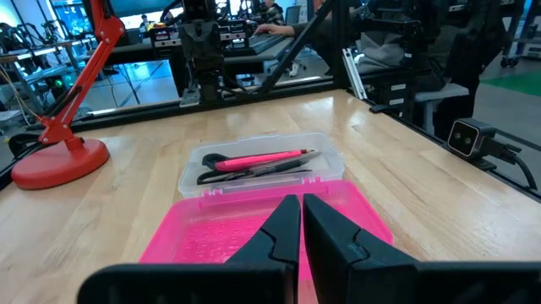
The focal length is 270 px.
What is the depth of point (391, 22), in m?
0.79
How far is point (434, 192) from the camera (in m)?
0.35
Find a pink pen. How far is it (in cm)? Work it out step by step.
Pixel: (235, 164)
Edges: (216, 167), (312, 151)
Span in the image = √((312 - 216)² + (167 - 151)²) = 97 px
Physical span ≈ 15.5 cm
Depth = focal length × physical span / span in the image = 270 × 15.5 / 97 = 43.1 cm
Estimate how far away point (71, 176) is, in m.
0.47
